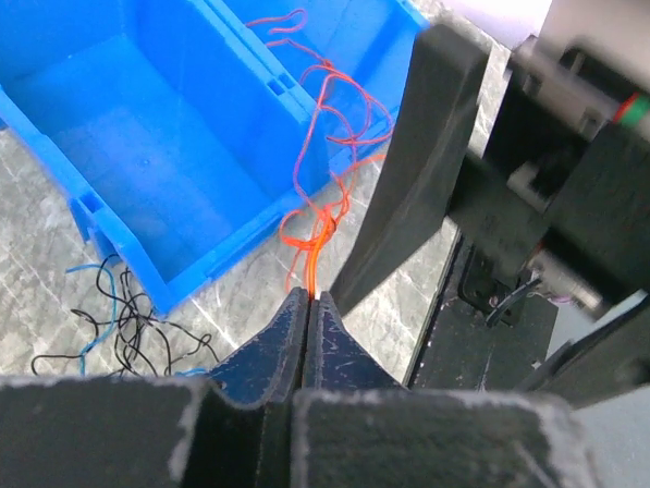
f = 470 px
Along the camera's viewing axis, the blue bin at x=123, y=123 is 39 centimeters out.
In this photo, of pixel x=37, y=206 and pixel x=240, y=167, the more distant one is pixel x=240, y=167.
The distance of pixel x=38, y=75 from the blue bin at x=123, y=123 is about 7 centimeters.
